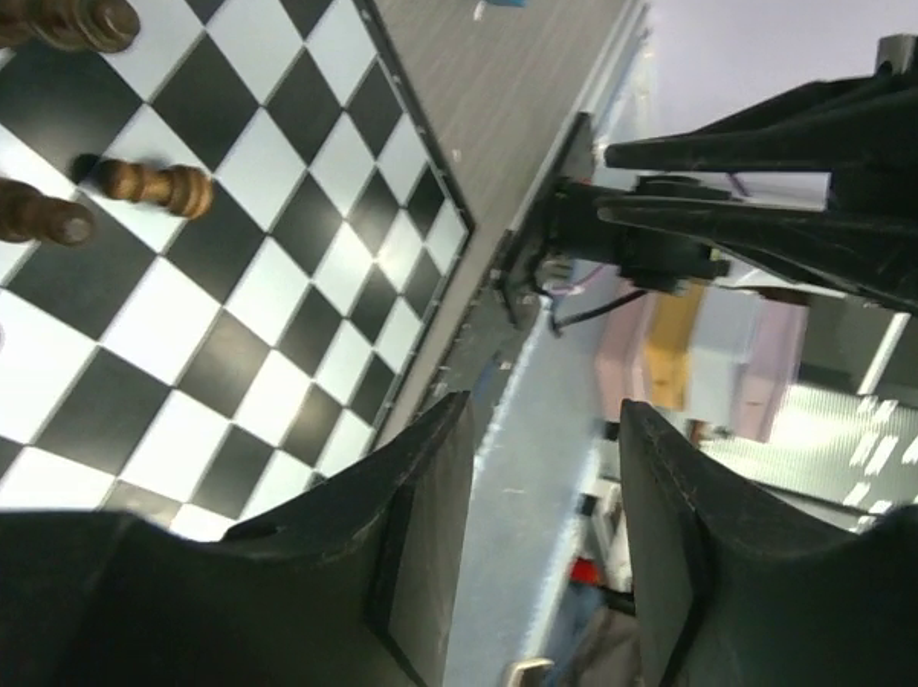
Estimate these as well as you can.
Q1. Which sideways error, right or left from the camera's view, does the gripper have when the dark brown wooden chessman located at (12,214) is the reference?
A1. right

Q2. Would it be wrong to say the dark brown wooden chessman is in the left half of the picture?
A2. no

